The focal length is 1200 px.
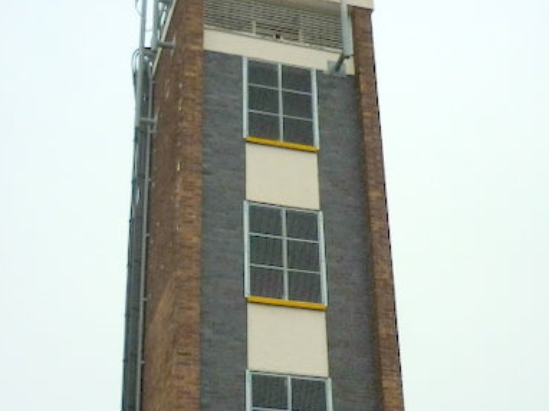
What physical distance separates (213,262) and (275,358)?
2.21 meters

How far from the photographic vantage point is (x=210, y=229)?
903 inches

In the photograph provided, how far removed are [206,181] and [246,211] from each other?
3.28 feet

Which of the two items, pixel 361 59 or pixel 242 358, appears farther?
pixel 361 59

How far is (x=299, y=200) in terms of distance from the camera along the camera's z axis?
2385cm

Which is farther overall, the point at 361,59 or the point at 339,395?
the point at 361,59

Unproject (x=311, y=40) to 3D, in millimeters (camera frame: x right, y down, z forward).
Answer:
(790, -3532, 26066)

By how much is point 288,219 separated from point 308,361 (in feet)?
9.86

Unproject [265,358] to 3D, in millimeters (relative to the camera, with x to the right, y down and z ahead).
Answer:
(-172, 2799, 21824)

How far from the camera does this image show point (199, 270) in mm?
22269

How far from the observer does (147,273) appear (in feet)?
84.1

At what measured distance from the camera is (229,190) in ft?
77.3

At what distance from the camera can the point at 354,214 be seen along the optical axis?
24.1 meters

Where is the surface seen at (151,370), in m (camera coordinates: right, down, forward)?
(-2.45, 3.28, 23.78)

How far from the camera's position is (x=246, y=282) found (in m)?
22.5

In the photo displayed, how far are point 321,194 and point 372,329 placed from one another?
3041 millimetres

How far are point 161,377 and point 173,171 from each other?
435cm

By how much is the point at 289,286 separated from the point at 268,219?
1.50m

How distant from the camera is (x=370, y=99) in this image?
25.5 metres

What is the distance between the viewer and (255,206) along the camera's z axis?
23.5 m
